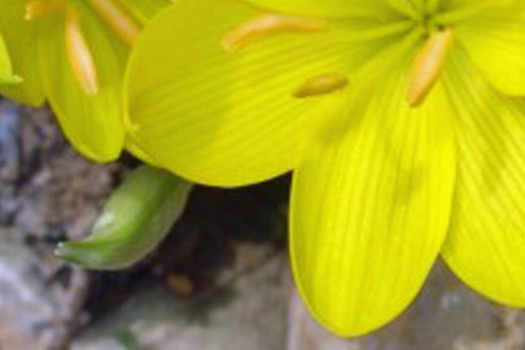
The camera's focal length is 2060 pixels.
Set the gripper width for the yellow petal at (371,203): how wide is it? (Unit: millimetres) Roughly 15 mm.
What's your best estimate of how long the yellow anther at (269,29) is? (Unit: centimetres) Roughly 1.0 cm.
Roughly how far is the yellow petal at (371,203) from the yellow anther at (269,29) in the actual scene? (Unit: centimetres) Roughly 2.0 cm.
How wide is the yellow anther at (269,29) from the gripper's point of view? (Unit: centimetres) Roughly 0.2 cm.
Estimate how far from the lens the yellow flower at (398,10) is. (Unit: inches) Roughly 8.1 in.
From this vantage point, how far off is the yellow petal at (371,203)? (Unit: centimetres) Roughly 20.1 cm.
